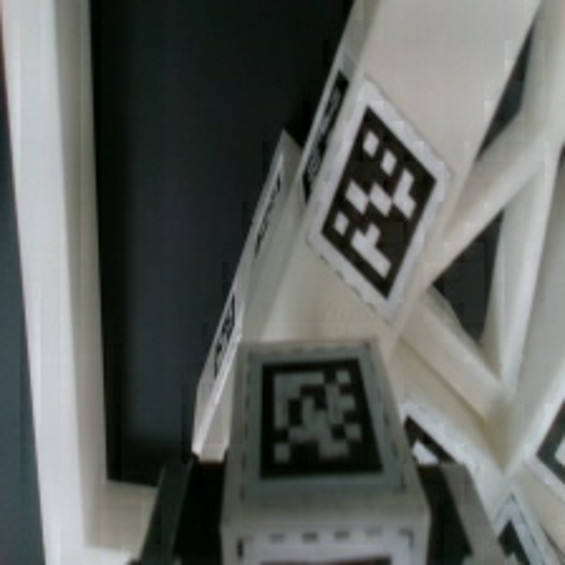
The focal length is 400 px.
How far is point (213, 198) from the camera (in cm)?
19.6
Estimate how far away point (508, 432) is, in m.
0.12
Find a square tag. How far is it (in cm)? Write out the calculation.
Location: (379, 198)
Opposite edges: (323, 179), (431, 222)
Apparent size = sqrt((431 - 323)^2 + (222 - 179)^2) = 116 px
Actual size ≈ 2.8 cm
Distance from the camera = focal length * actual size / apparent size = 400 * 2.8 / 116 = 9.7 cm
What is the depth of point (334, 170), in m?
0.10
